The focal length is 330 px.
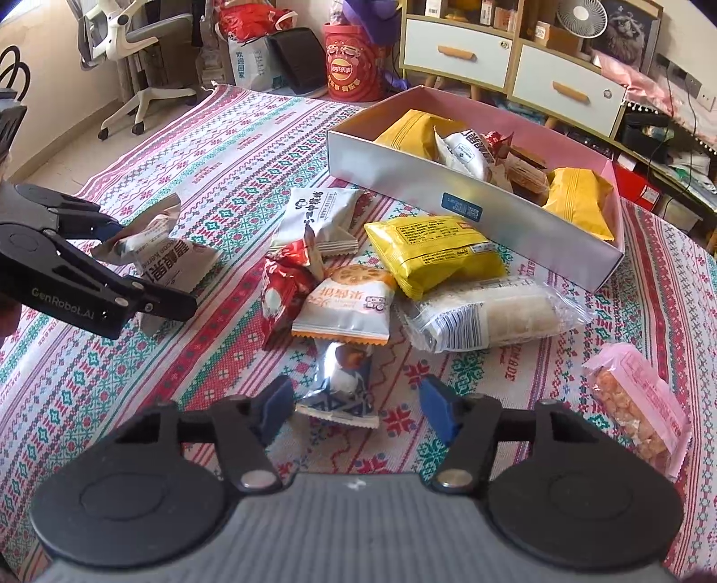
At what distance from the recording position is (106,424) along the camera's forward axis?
148 mm

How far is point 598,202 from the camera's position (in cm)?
19.7

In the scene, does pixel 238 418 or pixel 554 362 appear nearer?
pixel 238 418

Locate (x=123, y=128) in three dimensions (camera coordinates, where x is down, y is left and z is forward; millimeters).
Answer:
(-924, 1214, 1243)

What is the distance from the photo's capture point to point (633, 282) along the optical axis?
21.8 centimetres

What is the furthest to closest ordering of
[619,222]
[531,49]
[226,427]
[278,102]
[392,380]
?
[531,49]
[278,102]
[619,222]
[392,380]
[226,427]

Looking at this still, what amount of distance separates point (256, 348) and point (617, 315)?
259 millimetres

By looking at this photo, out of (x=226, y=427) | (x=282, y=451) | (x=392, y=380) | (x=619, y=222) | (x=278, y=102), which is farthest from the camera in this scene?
(x=278, y=102)

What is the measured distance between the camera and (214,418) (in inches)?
3.06

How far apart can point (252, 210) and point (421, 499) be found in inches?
10.15

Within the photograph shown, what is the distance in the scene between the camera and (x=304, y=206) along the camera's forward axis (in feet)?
0.772

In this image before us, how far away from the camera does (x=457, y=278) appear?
0.189m

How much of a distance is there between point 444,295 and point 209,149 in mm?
320

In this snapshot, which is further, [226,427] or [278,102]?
[278,102]

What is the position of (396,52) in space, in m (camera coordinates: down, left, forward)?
(-0.976, -0.156, 1.009)

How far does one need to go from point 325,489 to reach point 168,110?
1.886 m

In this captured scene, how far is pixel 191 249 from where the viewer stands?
20.1cm

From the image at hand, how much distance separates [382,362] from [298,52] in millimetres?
1468

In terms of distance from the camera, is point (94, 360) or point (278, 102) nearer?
point (94, 360)

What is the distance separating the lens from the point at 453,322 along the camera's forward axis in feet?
0.533

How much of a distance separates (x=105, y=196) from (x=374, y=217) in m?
0.305

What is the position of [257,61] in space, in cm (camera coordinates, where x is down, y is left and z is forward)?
(-107.1, 43.2, 112.8)

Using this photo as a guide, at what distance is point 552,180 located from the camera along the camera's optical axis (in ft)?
0.829
